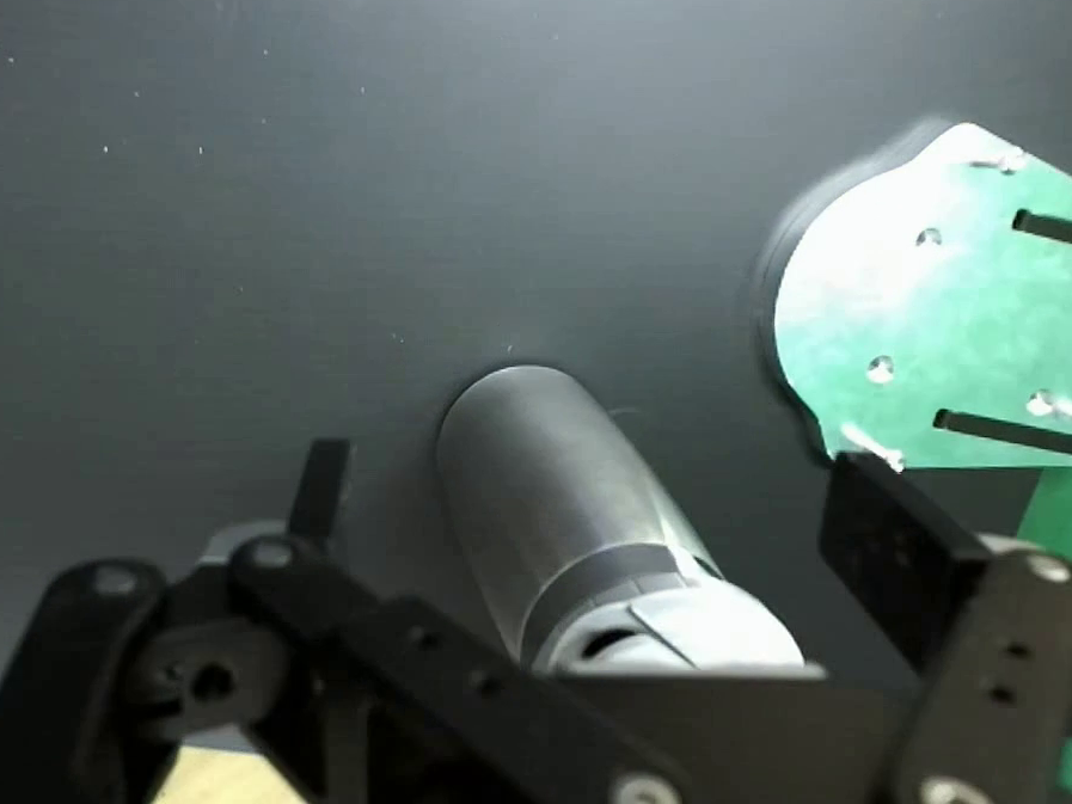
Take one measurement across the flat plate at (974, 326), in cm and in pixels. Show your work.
Real size ≈ 19.1 cm
Edge pixels: (972, 468), (977, 125)
Apparent size = √((977 − 972)² + (468 − 125)²) = 343 px
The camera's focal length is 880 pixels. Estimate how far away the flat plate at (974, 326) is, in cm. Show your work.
Distance from the camera = focal length × real size / apparent size = 880 × 19.1 / 343 = 49.0 cm
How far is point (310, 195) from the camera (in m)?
0.442
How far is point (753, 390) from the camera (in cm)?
49.7
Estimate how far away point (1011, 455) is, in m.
0.504
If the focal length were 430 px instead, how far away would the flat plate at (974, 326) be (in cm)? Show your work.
Distance from the camera = focal length × real size / apparent size = 430 × 19.1 / 343 = 23.9 cm
